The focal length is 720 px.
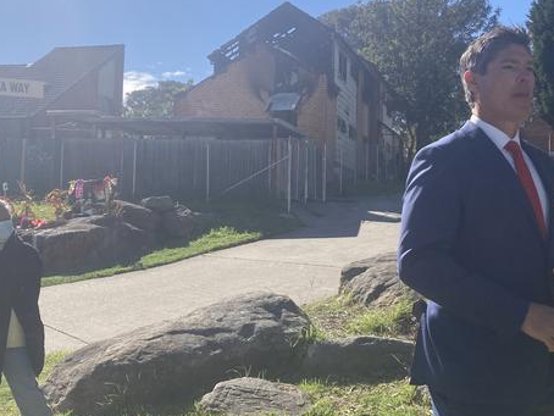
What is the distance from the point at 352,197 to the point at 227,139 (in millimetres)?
6290

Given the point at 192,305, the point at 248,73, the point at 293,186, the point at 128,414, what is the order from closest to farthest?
1. the point at 128,414
2. the point at 192,305
3. the point at 293,186
4. the point at 248,73

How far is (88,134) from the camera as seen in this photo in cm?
2243

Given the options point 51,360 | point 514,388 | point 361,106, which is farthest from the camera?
point 361,106

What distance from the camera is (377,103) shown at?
41262mm

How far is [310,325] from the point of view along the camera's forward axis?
5.97 m

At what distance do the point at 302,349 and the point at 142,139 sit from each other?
1503cm

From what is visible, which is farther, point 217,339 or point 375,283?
point 375,283

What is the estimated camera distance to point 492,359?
2.02m

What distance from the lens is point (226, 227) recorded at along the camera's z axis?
612 inches

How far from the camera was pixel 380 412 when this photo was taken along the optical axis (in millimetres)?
4658

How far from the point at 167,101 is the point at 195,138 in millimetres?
52953

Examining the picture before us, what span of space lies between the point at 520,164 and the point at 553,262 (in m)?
0.32

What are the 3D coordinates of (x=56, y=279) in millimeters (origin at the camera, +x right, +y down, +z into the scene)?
(-3481, 1138, 11370)

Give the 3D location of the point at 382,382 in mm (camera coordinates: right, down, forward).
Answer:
(776, 1282, 5251)

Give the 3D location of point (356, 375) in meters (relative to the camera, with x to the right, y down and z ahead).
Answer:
(0.60, 1.26, 5.39)

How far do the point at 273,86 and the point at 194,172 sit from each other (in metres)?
10.5

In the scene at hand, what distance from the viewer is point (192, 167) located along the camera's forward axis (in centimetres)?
1952

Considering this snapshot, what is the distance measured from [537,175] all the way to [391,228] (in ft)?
46.1

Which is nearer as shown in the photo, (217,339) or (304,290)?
(217,339)

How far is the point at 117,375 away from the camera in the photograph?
5.05 meters

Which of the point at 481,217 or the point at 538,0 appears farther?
the point at 538,0

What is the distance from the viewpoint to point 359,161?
3575 cm
